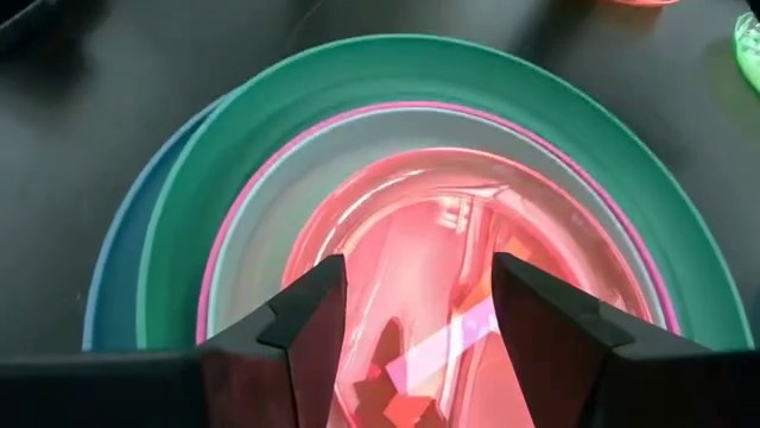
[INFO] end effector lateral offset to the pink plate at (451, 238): 2.3 centimeters to the right
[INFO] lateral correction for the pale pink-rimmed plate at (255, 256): Left
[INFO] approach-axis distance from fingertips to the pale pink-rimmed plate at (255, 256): 4.2 centimeters
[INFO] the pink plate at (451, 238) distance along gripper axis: 7.4 centimeters
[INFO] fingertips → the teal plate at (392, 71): 12.6 centimeters
